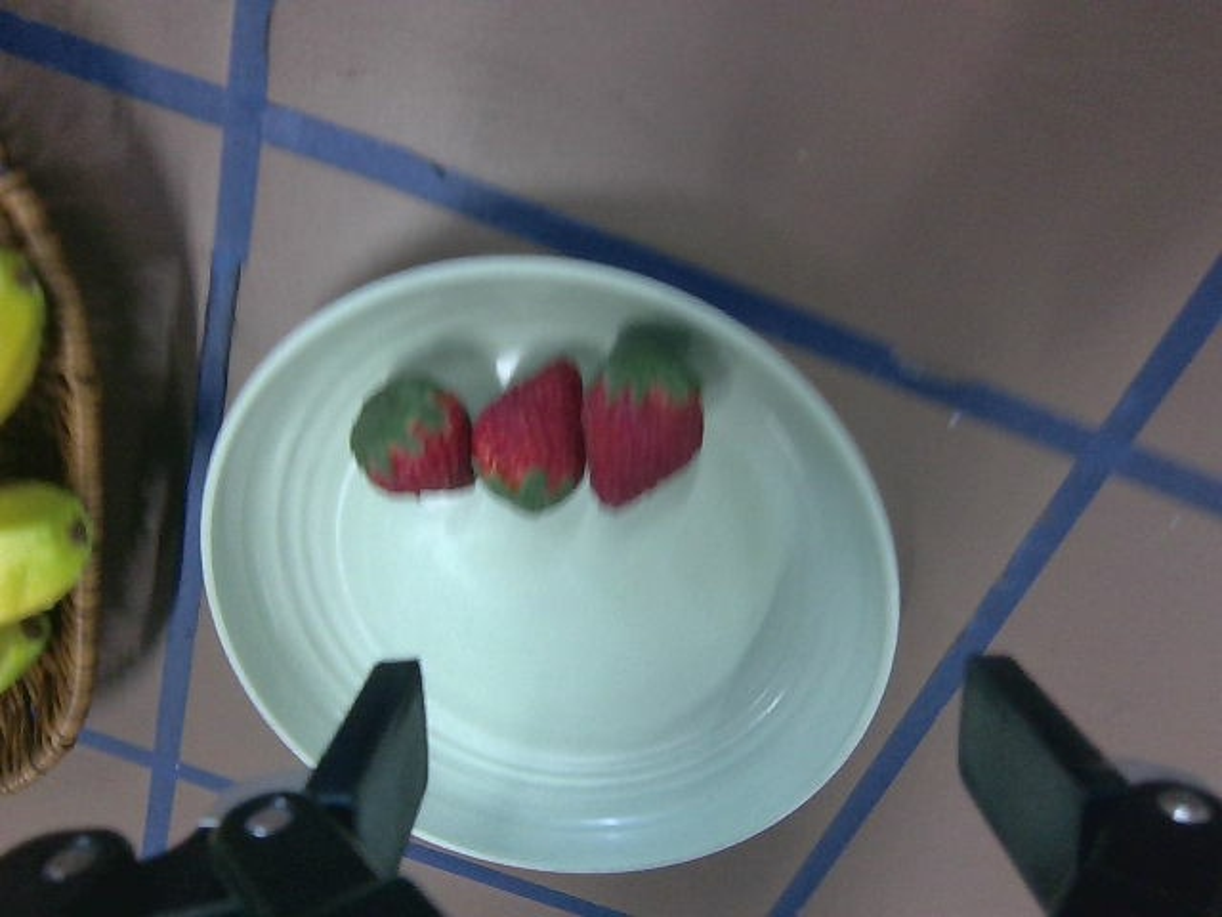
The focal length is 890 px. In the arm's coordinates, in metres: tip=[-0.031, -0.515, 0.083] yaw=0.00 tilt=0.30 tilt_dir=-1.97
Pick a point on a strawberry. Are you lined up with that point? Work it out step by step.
Strawberry: at (527, 447)
Where the gripper would land: (714, 445)
Error right in the image ≈ -0.044 m
Error up in the image ≈ 0.011 m
Image right, in the arm's axes = (cos(yaw), sin(yaw)) = (cos(0.00), sin(0.00)) = (1.000, 0.000)
Image up, in the arm's axes = (-sin(yaw), cos(yaw)) = (0.000, 1.000)
Move = error right * image right + error up * image up = -0.044 * (1.000, 0.000) + 0.011 * (0.000, 1.000) = (-0.044, 0.011) m
New position = tip + move = (-0.031, -0.515) + (-0.044, 0.011) = (-0.075, -0.504) m
Distance to move = sqrt((-0.044)^2 + 0.011^2) = 0.045 m
Lined up (within 0.02 m)? 0.045 >= 0.02, so no
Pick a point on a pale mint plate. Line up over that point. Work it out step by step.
Pale mint plate: at (659, 669)
Where the gripper would land: (714, 445)
Error right in the image ≈ -0.016 m
Error up in the image ≈ -0.077 m
Image right, in the arm's axes = (cos(yaw), sin(yaw)) = (cos(0.00), sin(0.00)) = (1.000, 0.000)
Image up, in the arm's axes = (-sin(yaw), cos(yaw)) = (0.000, 1.000)
Move = error right * image right + error up * image up = -0.016 * (1.000, 0.000) + (-0.077) * (0.000, 1.000) = (-0.016, -0.077) m
New position = tip + move = (-0.031, -0.515) + (-0.016, -0.077) = (-0.047, -0.592) m
Distance to move = sqrt((-0.016)^2 + (-0.077)^2) = 0.079 m
Lined up before the move (within 0.02 m)? 0.079 >= 0.02, so no
